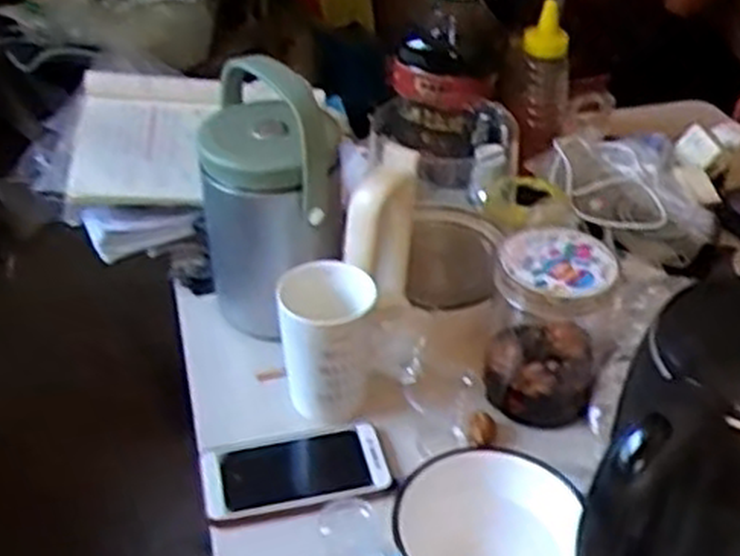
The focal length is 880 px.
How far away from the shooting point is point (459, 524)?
679 mm

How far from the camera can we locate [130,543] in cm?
113.9

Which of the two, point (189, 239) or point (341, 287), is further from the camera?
point (189, 239)

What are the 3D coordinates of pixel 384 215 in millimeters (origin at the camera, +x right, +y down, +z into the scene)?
(13, -57, 800)

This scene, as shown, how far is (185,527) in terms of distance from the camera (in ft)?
3.852

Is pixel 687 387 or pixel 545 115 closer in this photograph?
pixel 687 387

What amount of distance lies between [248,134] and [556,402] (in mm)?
364

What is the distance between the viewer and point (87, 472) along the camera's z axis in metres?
1.198

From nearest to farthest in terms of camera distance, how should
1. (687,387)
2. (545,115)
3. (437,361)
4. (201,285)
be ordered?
(687,387)
(437,361)
(201,285)
(545,115)

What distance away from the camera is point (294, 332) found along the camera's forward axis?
718 millimetres

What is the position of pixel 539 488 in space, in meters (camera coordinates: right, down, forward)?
(0.129, 0.160, 0.666)

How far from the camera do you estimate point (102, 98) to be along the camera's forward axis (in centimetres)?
112.0

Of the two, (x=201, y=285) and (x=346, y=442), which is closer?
(x=346, y=442)

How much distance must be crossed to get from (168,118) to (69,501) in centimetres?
52.6

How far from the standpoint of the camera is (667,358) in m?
0.520

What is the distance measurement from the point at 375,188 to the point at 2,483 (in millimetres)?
705

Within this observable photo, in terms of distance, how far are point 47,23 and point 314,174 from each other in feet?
4.155

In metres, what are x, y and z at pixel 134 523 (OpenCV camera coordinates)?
(-0.313, 0.327, 1.162)

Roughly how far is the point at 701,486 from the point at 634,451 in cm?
7.2

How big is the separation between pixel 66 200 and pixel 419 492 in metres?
0.533

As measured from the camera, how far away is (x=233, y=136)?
792 mm

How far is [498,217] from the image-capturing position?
3.024ft

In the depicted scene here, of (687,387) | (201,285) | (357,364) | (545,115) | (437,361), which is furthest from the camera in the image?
(545,115)
